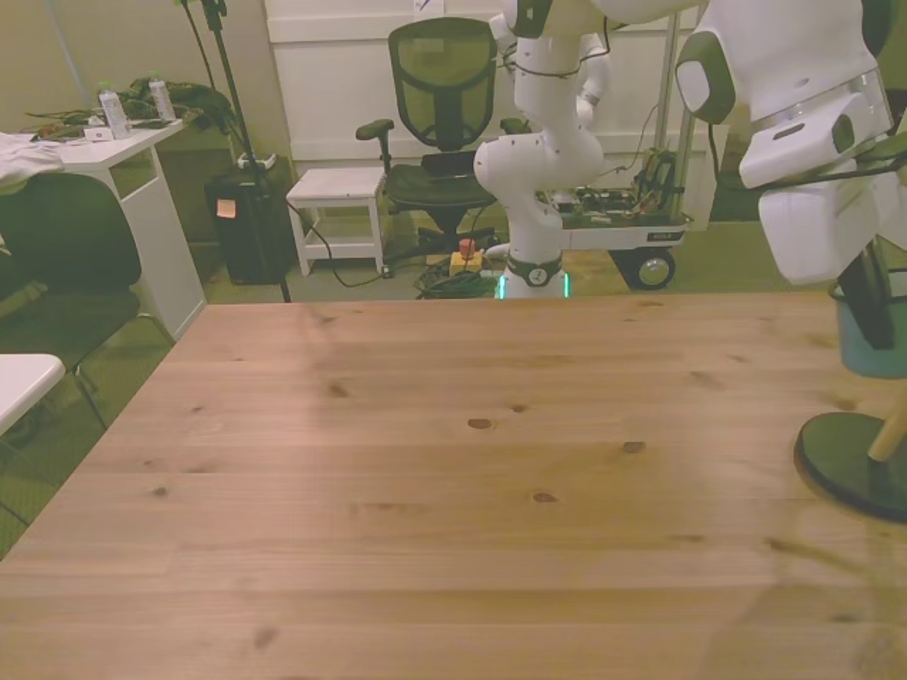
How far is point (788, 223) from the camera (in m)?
0.41
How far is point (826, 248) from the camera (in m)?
0.40
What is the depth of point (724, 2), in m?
0.44
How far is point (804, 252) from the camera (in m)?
0.41
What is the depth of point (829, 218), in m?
0.40
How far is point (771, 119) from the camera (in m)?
0.44
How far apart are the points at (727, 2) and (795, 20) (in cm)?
5.6
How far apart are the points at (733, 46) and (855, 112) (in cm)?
10.6
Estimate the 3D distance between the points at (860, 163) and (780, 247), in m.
0.10
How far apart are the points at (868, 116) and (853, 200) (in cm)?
6.2
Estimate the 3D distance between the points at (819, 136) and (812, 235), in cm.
6.9
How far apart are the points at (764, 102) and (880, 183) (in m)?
0.13
